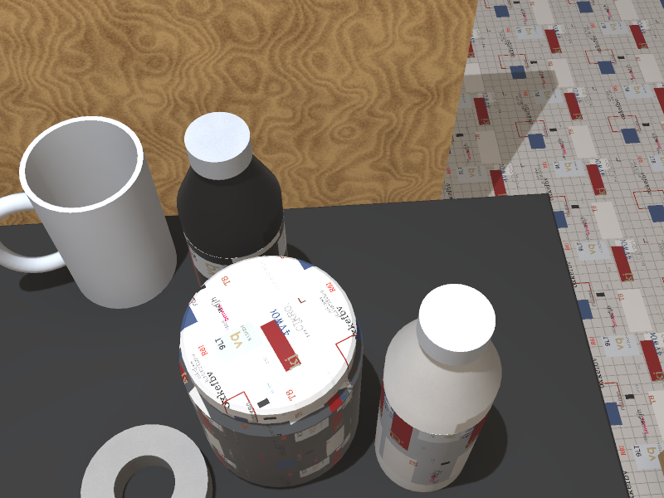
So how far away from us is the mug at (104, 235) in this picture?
~0.422 meters.
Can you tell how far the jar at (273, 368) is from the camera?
~0.350 meters.
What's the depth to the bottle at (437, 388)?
~0.325 meters.
